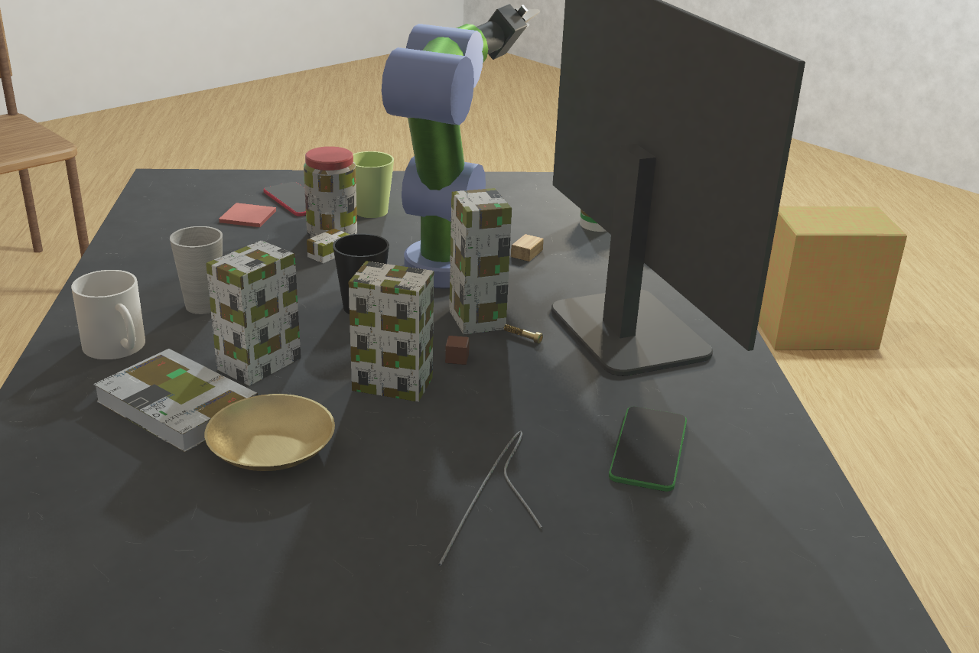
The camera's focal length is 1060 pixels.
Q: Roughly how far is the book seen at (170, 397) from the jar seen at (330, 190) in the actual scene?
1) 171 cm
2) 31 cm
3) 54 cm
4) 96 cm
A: 3) 54 cm
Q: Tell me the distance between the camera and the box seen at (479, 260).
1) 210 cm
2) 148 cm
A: 2) 148 cm
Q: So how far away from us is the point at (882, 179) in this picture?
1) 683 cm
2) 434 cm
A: 2) 434 cm
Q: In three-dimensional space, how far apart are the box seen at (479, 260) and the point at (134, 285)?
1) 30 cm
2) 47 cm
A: 2) 47 cm
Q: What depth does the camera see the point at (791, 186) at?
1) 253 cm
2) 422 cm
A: 2) 422 cm
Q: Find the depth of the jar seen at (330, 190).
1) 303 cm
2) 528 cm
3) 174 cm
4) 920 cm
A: 3) 174 cm
